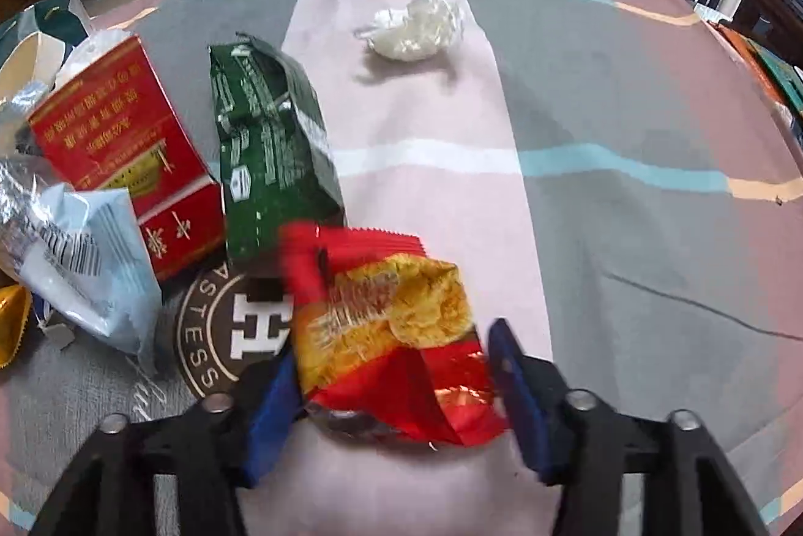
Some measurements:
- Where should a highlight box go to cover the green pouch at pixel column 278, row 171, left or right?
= left
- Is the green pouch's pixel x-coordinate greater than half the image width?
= no
